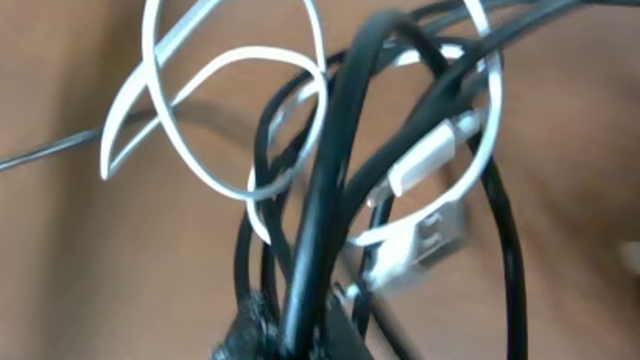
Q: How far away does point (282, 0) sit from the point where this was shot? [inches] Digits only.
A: 14.0
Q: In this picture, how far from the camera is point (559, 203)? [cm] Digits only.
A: 23.3
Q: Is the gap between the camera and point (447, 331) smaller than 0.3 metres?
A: Yes
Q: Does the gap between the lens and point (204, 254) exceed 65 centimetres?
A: No
